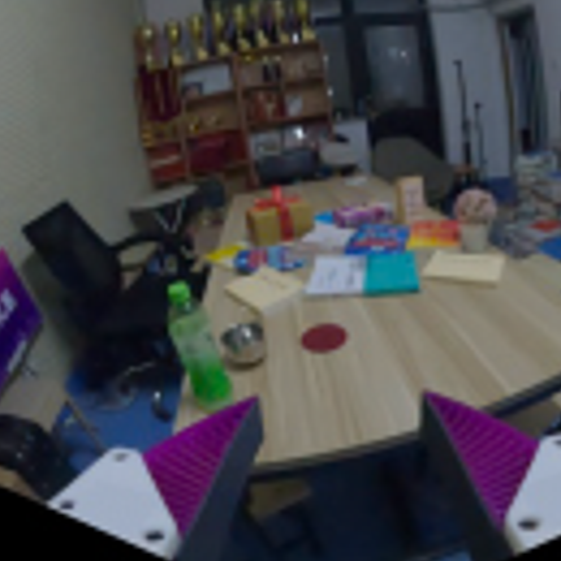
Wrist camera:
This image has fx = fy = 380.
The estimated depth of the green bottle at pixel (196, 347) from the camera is 0.53 metres.
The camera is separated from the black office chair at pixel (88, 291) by 1.53 metres.
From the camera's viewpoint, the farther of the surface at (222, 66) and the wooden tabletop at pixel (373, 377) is the surface at (222, 66).
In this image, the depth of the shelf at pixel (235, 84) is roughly 3.09 metres.
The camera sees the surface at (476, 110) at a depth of 3.18 metres.
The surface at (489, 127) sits 3.44 metres from the camera.
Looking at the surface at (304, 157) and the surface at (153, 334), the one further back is the surface at (304, 157).
